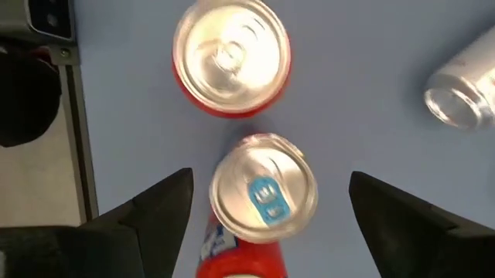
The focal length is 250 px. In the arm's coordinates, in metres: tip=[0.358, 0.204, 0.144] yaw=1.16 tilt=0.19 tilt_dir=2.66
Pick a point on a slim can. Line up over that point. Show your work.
Slim can: at (259, 189)
Where the gripper would land: (269, 168)
Offset right in the picture: about -0.005 m
Offset up in the picture: about -0.011 m
Picture right, in the arm's axes = (cos(yaw), sin(yaw)) = (cos(1.16), sin(1.16)) = (0.399, 0.917)
Picture up, in the arm's axes = (-sin(yaw), cos(yaw)) = (-0.917, 0.399)
Move = offset right * picture right + offset up * picture up = -0.005 * (0.399, 0.917) + (-0.011) * (-0.917, 0.399) = (0.008, -0.009) m
New position = tip + move = (0.358, 0.204) + (0.008, -0.009) = (0.366, 0.195) m
Length of the move = sqrt(0.008^2 + (-0.009)^2) = 0.012 m
Lined up to begin with (within 0.02 m)? 0.012 < 0.02, so yes
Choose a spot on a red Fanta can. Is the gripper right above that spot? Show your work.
Red Fanta can: at (233, 57)
Where the gripper would land: (269, 168)
Offset right in the picture: about -0.019 m
Offset up in the picture: about 0.057 m
Picture right, in the arm's axes = (cos(yaw), sin(yaw)) = (cos(1.16), sin(1.16)) = (0.399, 0.917)
Picture up, in the arm's axes = (-sin(yaw), cos(yaw)) = (-0.917, 0.399)
Move = offset right * picture right + offset up * picture up = -0.019 * (0.399, 0.917) + 0.057 * (-0.917, 0.399) = (-0.060, 0.005) m
New position = tip + move = (0.358, 0.204) + (-0.060, 0.005) = (0.298, 0.209) m
Length of the move = sqrt((-0.060)^2 + 0.005^2) = 0.060 m
Lined up (within 0.02 m)? 0.060 >= 0.02, so no
